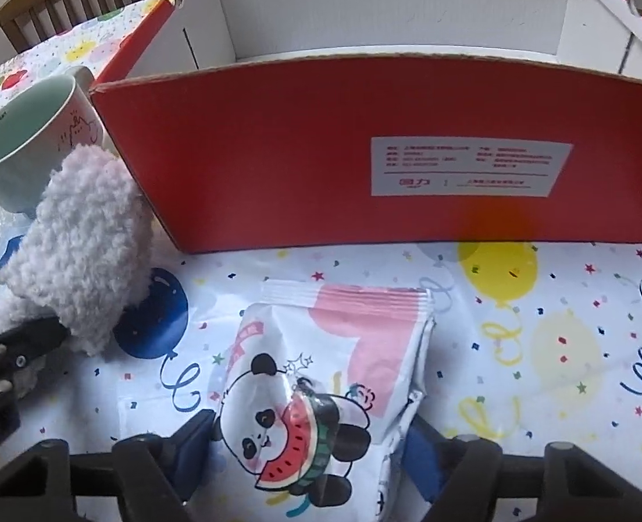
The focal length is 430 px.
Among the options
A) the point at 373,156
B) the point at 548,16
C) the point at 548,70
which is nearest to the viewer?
the point at 548,70

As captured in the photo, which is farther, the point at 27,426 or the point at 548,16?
the point at 548,16

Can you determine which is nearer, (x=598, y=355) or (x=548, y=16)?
(x=598, y=355)

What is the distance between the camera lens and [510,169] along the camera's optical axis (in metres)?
0.162

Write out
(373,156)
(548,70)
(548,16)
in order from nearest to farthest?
(548,70) < (373,156) < (548,16)

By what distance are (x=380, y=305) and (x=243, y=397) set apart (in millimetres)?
55

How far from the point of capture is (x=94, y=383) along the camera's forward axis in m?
0.189

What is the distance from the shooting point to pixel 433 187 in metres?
0.176

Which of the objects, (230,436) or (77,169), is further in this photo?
(77,169)

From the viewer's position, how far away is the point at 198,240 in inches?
8.36

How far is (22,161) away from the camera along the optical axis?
19.6 cm

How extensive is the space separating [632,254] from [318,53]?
0.890 ft

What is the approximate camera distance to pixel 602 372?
16.6 centimetres

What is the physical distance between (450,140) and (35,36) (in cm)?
136.7

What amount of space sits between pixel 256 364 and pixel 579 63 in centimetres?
32.3

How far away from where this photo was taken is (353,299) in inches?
5.78

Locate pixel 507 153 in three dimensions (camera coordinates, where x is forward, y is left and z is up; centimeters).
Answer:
(15.4, -7.2, 4.3)

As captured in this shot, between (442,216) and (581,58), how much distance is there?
21.6cm

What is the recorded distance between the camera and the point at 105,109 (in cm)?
13.9

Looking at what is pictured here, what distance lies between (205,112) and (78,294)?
9.0 centimetres

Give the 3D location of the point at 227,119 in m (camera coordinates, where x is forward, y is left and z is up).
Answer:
(0.145, 0.032, 0.050)

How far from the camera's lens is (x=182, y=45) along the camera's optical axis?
0.213 m

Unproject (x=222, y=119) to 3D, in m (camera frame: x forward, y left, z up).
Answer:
(0.145, 0.034, 0.050)
